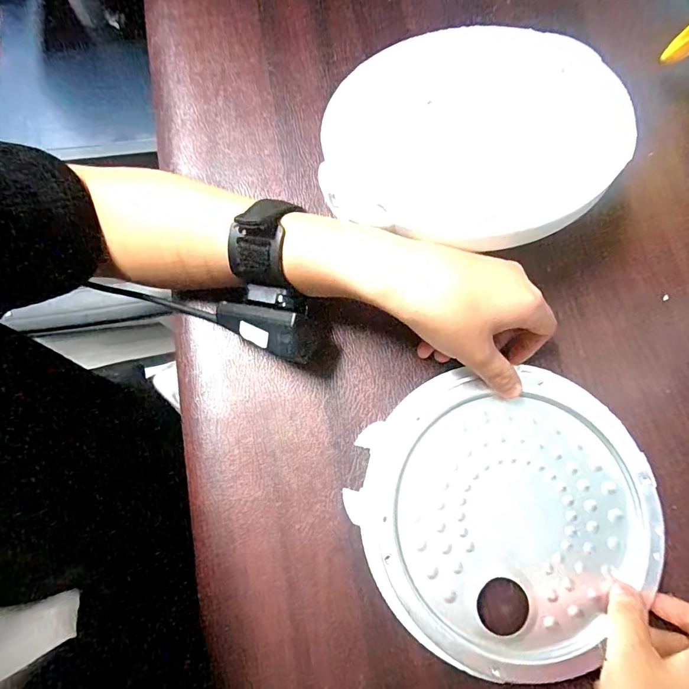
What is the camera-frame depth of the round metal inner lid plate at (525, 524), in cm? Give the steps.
Edge pixels: (348, 516), (664, 518)
Real size across the view ~ 21.4 cm
Size in the image = sqrt((664 - 348)**2 + (518 - 516)**2) = 316 px
Focal length ~ 420 px
Distance from the camera = focal length * real size / size in the image = 420 * 21.4 / 316 = 28.4 cm
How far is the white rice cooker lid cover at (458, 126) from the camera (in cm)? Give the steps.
Edge pixels: (320, 138), (636, 138)
Real size across the view ~ 23.4 cm
Size in the image = 636 - 320 = 316 px
Distance from the camera = focal length * real size / size in the image = 420 * 23.4 / 316 = 31.1 cm
